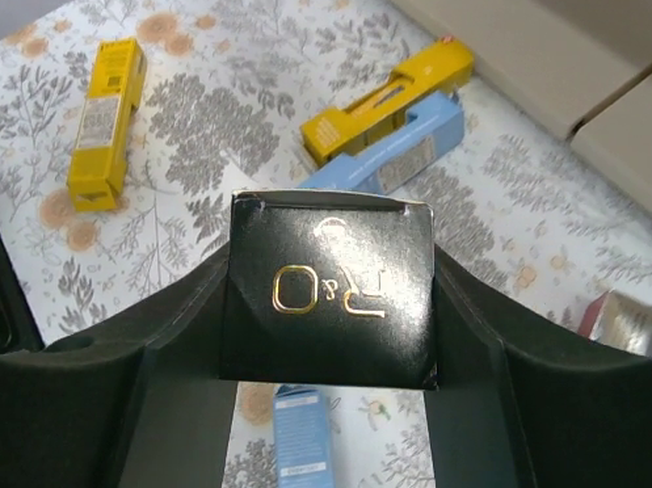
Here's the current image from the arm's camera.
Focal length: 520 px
[INFO] the yellow carton at 97,160 grasp width (mm): 41
